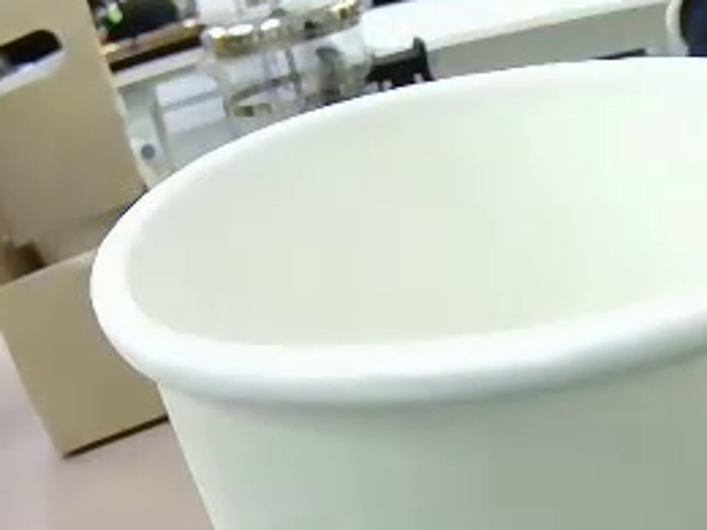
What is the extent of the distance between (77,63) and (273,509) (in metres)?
0.481

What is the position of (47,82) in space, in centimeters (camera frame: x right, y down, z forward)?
(-16.7, -9.9, 51.5)

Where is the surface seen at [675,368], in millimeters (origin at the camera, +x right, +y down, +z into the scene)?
(21, 7, 61)

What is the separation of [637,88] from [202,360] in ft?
0.239

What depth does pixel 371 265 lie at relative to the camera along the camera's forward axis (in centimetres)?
12.4

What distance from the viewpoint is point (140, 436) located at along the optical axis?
1.585 ft

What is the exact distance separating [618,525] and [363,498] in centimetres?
1.8

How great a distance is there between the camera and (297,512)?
7.4 centimetres

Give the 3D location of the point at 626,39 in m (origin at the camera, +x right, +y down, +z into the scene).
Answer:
(0.423, -0.365, 1.506)

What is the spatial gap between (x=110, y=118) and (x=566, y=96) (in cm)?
44.4

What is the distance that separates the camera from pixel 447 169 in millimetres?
128

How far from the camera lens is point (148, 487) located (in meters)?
0.433

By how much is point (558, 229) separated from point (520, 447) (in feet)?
0.218

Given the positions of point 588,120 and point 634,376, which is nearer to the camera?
point 634,376

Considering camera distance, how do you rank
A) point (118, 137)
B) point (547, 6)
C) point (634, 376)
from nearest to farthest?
point (634, 376) < point (118, 137) < point (547, 6)

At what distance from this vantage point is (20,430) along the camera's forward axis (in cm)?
53.2

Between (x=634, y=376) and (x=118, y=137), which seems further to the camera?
(x=118, y=137)

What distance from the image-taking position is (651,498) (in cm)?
6.6

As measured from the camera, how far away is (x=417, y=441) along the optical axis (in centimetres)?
6.5

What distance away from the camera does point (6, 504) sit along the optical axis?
45.5 cm

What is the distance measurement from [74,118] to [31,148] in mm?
29

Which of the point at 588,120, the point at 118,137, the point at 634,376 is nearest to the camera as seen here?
the point at 634,376

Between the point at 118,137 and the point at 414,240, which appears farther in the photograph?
the point at 118,137
